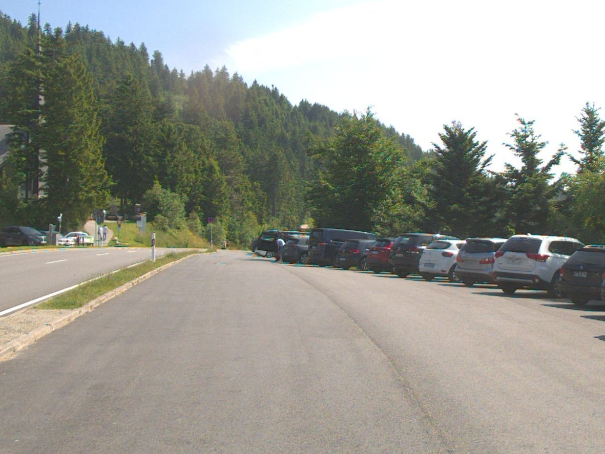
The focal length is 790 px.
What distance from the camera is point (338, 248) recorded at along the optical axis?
3740 cm

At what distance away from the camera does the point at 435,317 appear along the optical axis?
14.2 meters

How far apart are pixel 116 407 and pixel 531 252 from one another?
1685cm

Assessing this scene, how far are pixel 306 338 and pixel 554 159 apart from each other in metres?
34.1

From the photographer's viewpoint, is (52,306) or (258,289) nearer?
(52,306)

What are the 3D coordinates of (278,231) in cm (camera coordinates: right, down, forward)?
(-145, 27, 4753)

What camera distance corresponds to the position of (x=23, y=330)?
423 inches

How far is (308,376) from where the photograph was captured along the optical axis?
323 inches

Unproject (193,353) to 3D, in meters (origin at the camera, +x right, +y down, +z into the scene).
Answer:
(-1.32, 1.46, 9.66)

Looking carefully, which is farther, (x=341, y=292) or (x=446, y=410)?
(x=341, y=292)

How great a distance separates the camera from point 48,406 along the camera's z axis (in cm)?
679

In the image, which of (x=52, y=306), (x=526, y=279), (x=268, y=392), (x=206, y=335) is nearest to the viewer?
(x=268, y=392)

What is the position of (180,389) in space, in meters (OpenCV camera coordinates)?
(-1.15, 1.46, 7.50)

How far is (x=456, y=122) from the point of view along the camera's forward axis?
51007 mm

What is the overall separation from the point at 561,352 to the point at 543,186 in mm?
31481

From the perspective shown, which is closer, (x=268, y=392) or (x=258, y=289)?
(x=268, y=392)

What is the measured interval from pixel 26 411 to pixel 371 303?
35.8 feet

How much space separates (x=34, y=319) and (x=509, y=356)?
6868 millimetres

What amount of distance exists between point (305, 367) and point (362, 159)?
1684 inches

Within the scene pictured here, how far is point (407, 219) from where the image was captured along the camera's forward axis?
49.2 metres

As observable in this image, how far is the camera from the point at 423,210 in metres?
46.0

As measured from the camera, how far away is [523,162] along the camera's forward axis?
4206 centimetres

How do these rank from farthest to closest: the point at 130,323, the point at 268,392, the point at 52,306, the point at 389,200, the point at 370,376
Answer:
the point at 389,200 > the point at 52,306 > the point at 130,323 > the point at 370,376 > the point at 268,392
